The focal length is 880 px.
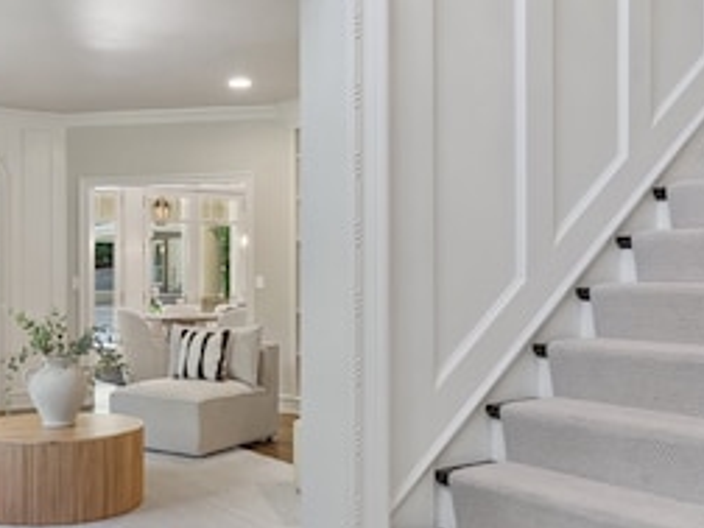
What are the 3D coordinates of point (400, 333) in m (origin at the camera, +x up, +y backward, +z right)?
(-0.21, -2.64, 0.14)

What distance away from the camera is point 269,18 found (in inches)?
199

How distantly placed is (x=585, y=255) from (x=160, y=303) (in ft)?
25.0

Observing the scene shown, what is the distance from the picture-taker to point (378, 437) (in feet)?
8.39

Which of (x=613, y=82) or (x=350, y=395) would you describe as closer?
(x=350, y=395)

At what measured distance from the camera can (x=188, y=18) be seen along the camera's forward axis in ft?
16.4

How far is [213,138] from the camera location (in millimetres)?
7797

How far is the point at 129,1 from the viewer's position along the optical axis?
4648 millimetres

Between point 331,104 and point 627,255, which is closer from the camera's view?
point 331,104

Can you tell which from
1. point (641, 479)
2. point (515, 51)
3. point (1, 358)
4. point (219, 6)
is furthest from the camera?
point (1, 358)

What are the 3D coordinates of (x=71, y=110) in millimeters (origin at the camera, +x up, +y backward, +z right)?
(1385, -7800, -2549)

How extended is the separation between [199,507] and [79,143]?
15.3 feet

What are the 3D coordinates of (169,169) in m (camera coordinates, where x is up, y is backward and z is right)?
(0.85, -7.86, -1.67)

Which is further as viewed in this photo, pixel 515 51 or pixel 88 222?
pixel 88 222

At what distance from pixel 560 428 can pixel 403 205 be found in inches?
32.6

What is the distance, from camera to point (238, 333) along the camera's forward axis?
611 cm

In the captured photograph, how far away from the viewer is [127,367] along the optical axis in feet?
21.3

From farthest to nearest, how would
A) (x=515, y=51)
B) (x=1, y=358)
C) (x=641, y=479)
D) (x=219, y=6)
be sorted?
(x=1, y=358), (x=219, y=6), (x=515, y=51), (x=641, y=479)

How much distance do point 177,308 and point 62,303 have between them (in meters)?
2.13

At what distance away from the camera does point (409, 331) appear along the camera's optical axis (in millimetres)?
2668

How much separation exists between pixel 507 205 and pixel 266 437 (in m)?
3.53

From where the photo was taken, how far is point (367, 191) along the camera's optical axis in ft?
8.34

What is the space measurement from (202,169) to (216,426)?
2.94m
